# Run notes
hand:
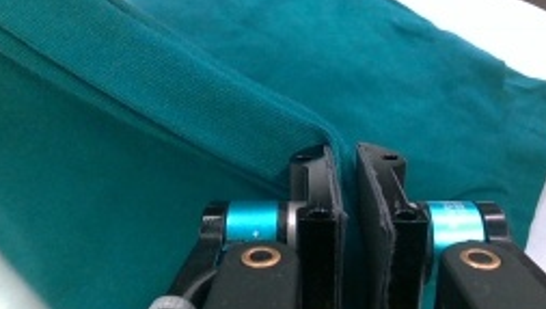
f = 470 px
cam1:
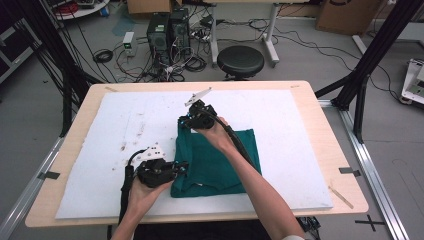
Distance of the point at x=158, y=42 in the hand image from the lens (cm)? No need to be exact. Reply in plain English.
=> Estimated at 12 centimetres.
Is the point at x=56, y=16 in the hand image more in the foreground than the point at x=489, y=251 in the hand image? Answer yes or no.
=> no
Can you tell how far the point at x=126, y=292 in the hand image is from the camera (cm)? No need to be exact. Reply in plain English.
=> I'd say 13 centimetres.
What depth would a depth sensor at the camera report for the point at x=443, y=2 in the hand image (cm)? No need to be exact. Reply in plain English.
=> Around 34 centimetres.
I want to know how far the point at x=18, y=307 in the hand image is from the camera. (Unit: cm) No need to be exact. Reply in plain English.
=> 15 centimetres or so.
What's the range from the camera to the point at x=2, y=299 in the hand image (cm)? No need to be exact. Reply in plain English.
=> It's 15 centimetres away.
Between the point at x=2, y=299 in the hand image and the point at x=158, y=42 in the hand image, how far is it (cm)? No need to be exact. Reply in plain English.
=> My estimate is 10 centimetres.
